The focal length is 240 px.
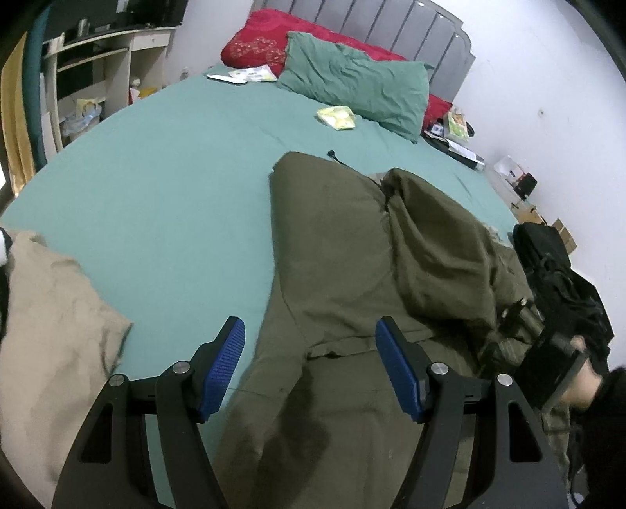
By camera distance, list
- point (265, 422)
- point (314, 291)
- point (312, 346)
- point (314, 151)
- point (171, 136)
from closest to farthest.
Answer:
point (265, 422) < point (312, 346) < point (314, 291) < point (171, 136) < point (314, 151)

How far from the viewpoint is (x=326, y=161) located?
12.14 inches

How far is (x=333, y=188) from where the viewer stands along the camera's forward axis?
0.918 ft

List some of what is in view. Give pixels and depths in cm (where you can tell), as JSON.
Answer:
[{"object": "green pillow", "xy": [356, 82], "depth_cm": 73.2}, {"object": "yellow packet", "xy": [336, 117], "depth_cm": 60.8}, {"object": "beige cloth", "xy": [51, 333]}, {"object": "teal bed", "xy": [164, 188], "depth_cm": 26.7}, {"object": "grey headboard", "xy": [391, 31]}, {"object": "red pillow", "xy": [258, 42]}]

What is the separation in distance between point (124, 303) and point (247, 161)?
0.930 feet

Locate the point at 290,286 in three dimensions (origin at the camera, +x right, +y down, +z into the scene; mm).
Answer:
(-17, 26, 205)

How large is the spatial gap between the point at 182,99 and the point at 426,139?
100.7cm

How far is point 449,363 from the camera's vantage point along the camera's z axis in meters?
0.22

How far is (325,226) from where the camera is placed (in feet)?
0.81

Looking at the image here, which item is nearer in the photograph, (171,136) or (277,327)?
(277,327)

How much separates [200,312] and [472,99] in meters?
2.07

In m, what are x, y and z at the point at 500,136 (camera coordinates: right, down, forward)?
(1.623, -1.024, 1.378)

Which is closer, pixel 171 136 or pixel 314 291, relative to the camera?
pixel 314 291

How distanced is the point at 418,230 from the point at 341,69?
84.0cm

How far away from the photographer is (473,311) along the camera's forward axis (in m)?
0.19

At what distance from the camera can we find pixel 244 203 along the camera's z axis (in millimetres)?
295

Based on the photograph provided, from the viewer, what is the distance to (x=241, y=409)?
131mm

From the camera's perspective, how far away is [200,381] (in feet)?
0.22
